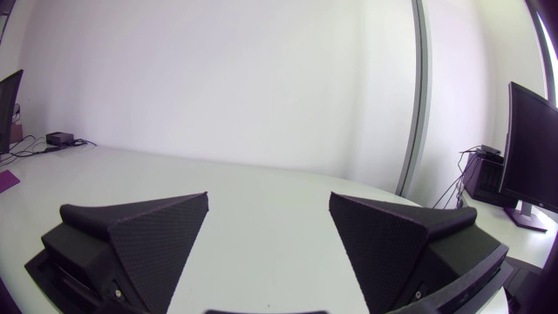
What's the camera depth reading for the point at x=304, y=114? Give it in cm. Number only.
76.8
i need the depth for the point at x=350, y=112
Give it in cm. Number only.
77.2
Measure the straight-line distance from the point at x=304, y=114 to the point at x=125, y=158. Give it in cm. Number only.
76.6
